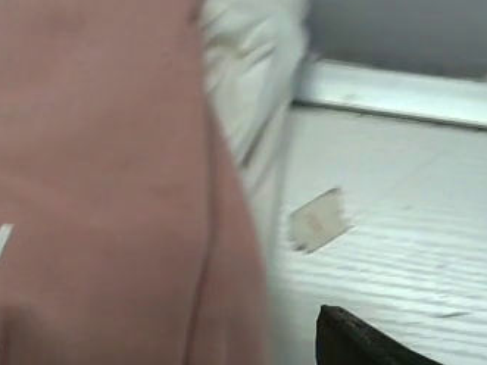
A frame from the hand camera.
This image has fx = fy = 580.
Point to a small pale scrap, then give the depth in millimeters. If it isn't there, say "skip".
<317, 218>, 267 millimetres
